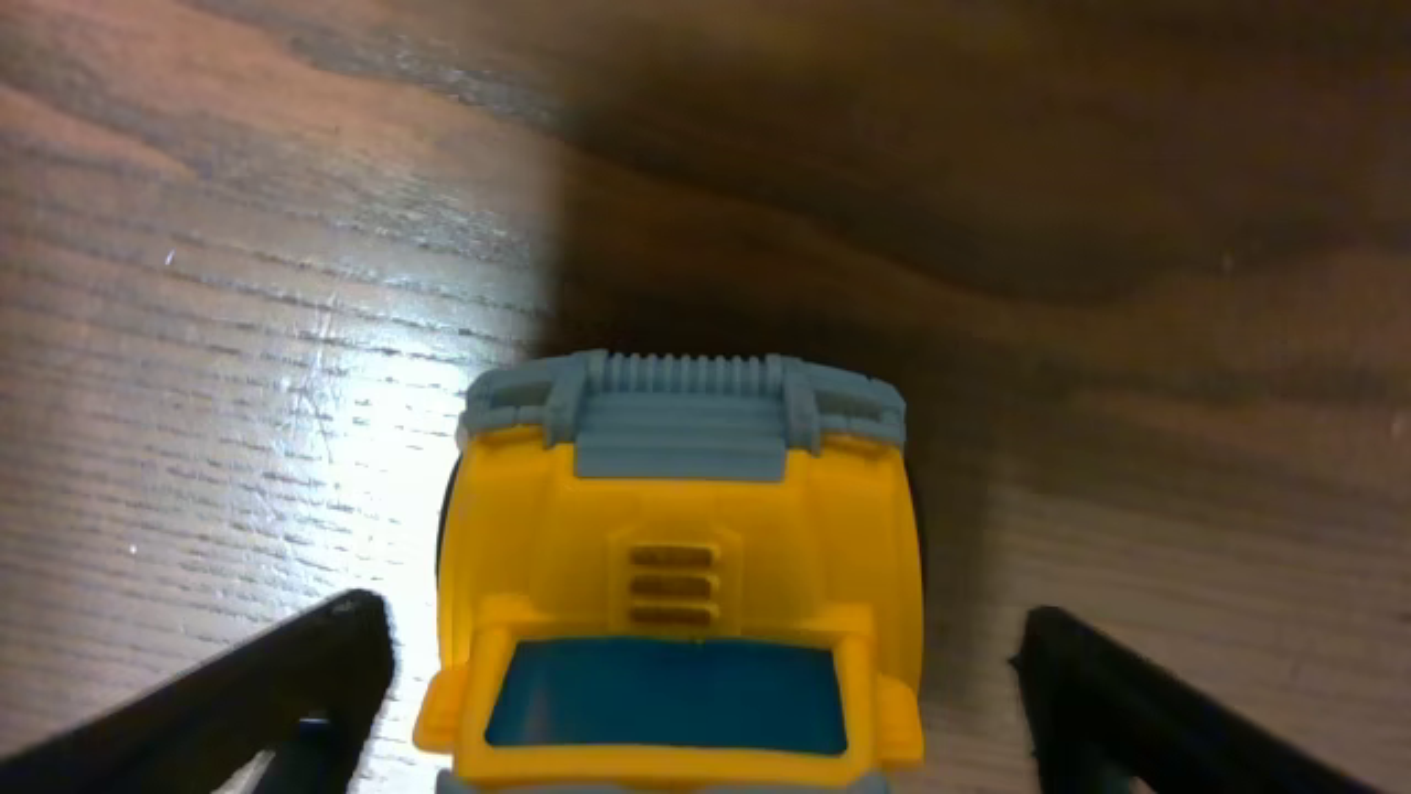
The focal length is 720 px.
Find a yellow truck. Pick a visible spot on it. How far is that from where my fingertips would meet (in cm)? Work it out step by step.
Where the fingertips would meet: at (697, 656), depth ≈ 9.5 cm
Yellow truck: at (677, 548), depth ≈ 7.5 cm
Forward = object depth − fingertip depth = 7.5 − 9.5 = -2.0 cm
Right of the fingertips ≈ -0.2 cm
Down from the fingertips ≈ -1.9 cm
Distance = √(forward² + right² + down²) = √((-2.0)² + (-0.2)² + (-1.9)²) = 2.8 cm
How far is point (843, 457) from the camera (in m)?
0.084
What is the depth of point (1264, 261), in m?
0.106
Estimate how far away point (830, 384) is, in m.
0.089
